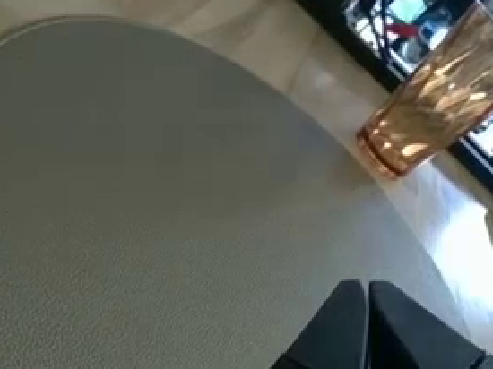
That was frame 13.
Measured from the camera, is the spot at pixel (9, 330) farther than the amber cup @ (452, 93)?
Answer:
No
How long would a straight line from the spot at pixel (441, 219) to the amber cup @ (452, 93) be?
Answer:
14.1 cm
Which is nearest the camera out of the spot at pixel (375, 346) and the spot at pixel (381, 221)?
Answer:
The spot at pixel (375, 346)
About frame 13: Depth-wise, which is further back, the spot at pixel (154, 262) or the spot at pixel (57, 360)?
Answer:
The spot at pixel (154, 262)
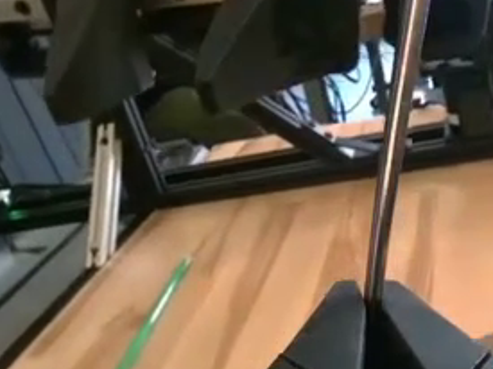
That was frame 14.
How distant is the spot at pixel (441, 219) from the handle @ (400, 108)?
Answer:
39.7 cm
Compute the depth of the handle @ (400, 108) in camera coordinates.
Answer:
9.0 cm
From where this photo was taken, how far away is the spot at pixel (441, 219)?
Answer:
46.1 cm
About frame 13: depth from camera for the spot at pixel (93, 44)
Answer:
35.9 cm
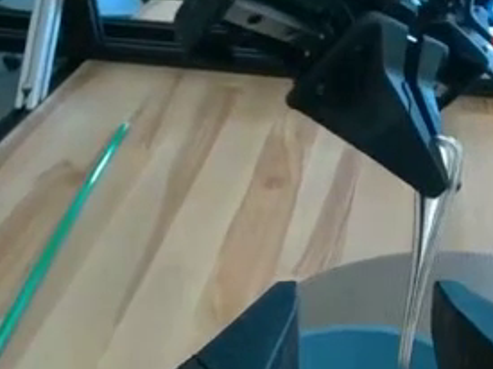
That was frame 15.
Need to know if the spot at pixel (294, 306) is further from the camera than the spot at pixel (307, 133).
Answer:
No
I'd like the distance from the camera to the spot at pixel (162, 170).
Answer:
50.7 cm
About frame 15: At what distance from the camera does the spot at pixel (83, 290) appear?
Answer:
40.1 cm
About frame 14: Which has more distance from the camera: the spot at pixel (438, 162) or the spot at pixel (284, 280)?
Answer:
The spot at pixel (438, 162)
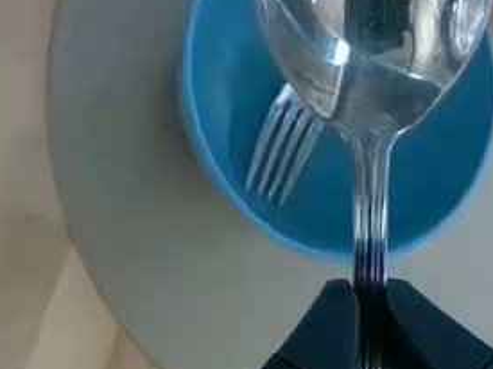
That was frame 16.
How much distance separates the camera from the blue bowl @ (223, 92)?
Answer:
28.0 cm
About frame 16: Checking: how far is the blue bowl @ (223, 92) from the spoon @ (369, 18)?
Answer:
19.2 cm
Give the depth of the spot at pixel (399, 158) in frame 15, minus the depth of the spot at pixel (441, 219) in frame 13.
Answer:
-31.4 cm
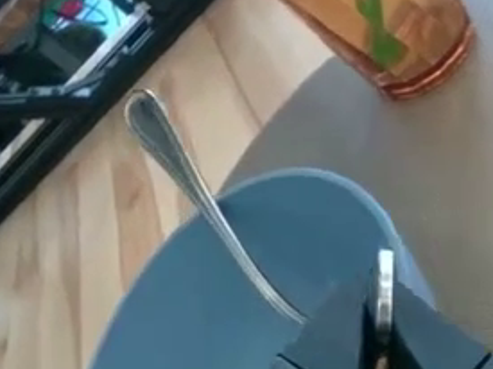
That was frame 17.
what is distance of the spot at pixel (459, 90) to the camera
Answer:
28.3 cm
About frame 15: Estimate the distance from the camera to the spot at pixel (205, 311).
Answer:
38.1 cm
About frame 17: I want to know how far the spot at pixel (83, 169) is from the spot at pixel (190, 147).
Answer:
17.7 cm
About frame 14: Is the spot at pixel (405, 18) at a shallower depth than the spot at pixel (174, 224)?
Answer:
Yes
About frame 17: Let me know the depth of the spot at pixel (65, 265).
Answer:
49.8 cm
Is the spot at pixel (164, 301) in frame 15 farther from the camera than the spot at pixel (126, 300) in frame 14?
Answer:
No
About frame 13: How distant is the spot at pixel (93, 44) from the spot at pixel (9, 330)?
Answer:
20.0 cm
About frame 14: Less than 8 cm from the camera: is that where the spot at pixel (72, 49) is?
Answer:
No
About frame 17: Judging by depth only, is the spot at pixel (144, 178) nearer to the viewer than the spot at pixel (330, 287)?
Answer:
No
